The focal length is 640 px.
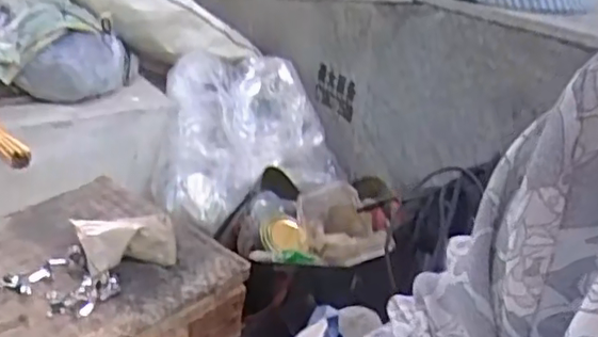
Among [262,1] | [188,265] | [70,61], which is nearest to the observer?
[188,265]

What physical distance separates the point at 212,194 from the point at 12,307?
1.716 ft

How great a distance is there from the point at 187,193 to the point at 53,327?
522 mm

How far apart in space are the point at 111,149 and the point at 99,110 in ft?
0.276

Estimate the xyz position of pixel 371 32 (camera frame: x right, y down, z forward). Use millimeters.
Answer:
(134, -253, 1196)

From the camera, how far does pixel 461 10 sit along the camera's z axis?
1.019 metres

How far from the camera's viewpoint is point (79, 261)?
2.862ft

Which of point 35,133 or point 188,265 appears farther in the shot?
point 35,133

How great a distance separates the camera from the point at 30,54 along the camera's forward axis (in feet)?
3.720

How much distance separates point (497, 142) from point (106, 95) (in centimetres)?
72.6

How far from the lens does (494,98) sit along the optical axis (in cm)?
105.2

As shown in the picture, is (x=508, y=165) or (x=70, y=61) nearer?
(x=508, y=165)

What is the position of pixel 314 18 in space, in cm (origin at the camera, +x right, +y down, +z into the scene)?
(3.1, -29.2, 124.6)

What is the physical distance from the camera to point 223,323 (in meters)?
0.932

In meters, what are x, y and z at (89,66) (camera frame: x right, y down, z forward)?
(-0.393, -0.190, 1.164)

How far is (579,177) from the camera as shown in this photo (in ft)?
0.863

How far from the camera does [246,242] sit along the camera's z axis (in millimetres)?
1205

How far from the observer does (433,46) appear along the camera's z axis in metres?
1.106

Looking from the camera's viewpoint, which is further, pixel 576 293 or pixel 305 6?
pixel 305 6

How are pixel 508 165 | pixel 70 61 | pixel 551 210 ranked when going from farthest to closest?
pixel 70 61
pixel 508 165
pixel 551 210

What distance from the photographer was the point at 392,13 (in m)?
1.126

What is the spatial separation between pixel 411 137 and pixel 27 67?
2.374 ft

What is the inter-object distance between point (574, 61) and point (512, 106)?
0.122 m
